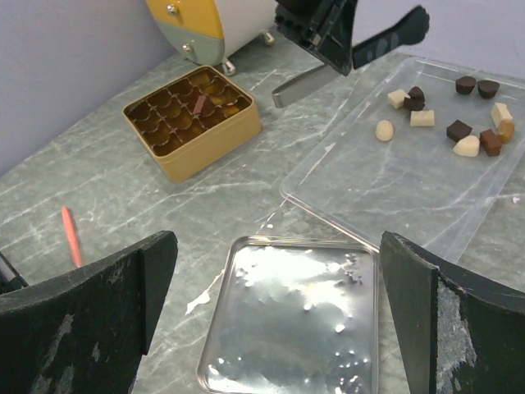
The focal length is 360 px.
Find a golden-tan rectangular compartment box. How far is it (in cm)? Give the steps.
Position in the image: (186, 139)
Edge pixels: (146, 149), (241, 89)
Apparent span = sqrt((241 - 146)^2 + (149 - 89)^2) = 112 px
Real span ≈ 18.3 cm
Distance = focal length * real span / apparent span = 360 * 18.3 / 112 = 58.8 cm
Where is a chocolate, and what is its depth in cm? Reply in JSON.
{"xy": [459, 129], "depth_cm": 51.3}
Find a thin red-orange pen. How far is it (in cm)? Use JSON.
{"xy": [68, 223], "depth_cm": 54.2}
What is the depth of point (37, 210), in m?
0.582
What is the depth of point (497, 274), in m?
0.392
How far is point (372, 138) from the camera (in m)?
0.555
